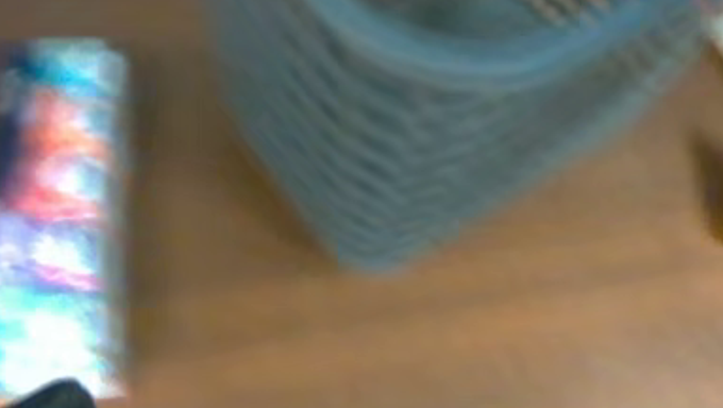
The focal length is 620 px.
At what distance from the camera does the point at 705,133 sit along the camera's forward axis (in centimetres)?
64.8

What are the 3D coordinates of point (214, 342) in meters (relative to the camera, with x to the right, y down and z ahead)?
(-0.099, 0.096, 0.446)

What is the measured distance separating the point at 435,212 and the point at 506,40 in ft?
0.99

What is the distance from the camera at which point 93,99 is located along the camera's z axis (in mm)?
478

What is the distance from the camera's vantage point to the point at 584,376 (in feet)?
1.53

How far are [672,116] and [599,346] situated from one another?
0.32m

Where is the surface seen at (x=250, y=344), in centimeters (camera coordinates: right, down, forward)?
(-7.6, 9.8, 44.9)

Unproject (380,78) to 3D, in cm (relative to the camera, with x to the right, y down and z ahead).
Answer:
(0.9, -5.5, 27.0)

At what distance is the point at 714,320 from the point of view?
51.1 cm

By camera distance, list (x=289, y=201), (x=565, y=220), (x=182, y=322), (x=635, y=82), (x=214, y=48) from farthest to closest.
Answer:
(x=214, y=48) → (x=565, y=220) → (x=289, y=201) → (x=182, y=322) → (x=635, y=82)

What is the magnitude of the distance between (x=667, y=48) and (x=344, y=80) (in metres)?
0.23

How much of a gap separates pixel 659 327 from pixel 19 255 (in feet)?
1.55

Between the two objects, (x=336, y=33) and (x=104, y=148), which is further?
(x=104, y=148)

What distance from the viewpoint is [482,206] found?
49.5 cm

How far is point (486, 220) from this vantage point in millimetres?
537

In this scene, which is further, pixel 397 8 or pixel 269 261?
pixel 397 8

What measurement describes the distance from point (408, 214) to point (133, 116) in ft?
0.91

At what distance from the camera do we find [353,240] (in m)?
0.44

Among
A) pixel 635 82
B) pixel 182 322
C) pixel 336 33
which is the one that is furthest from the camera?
pixel 182 322

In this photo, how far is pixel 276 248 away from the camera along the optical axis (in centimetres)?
49.4

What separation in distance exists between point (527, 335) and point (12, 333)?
342 mm

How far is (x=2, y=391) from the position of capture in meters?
0.38

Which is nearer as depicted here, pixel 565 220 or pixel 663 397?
pixel 663 397
